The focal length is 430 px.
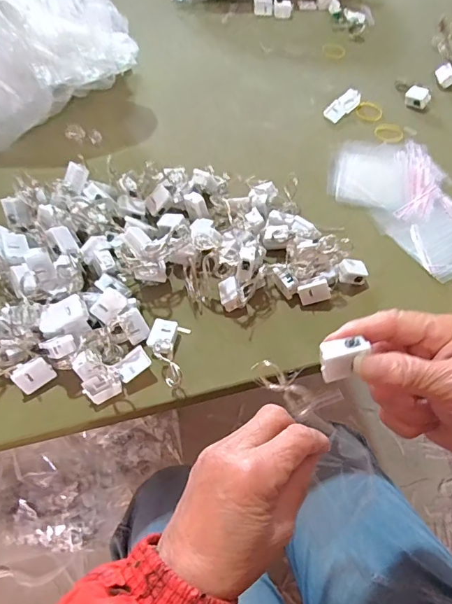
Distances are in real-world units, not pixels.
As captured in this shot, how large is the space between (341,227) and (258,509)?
0.33 metres

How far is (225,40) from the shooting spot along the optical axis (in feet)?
2.30

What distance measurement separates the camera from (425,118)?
57.3 centimetres

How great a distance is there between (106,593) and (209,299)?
10.10 inches

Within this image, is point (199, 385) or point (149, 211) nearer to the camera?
point (199, 385)

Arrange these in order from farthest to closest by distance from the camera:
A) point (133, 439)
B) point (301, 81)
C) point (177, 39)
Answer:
point (133, 439), point (177, 39), point (301, 81)

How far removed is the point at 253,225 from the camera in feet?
1.42

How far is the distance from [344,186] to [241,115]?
0.559 feet

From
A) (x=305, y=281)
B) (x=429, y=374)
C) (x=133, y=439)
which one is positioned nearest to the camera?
(x=429, y=374)

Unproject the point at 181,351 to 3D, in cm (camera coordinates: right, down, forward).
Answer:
(-3.7, 4.6, 37.7)

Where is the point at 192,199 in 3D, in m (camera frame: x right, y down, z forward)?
(-0.029, -0.094, 0.457)

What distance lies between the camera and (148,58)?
696 mm

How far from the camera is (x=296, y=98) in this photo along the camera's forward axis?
0.61 meters

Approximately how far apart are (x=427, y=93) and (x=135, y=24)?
0.46m

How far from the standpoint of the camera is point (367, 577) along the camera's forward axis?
13.15 inches

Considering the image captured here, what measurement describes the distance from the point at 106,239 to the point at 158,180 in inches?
3.33

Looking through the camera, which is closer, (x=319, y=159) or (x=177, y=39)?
(x=319, y=159)

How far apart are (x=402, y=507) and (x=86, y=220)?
16.40 inches

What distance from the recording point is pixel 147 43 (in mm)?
729

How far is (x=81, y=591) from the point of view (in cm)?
19.6

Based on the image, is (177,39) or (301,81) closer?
(301,81)

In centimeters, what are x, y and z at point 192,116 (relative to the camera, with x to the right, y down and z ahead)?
(-3.5, -21.5, 58.6)

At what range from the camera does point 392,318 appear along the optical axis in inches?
9.14
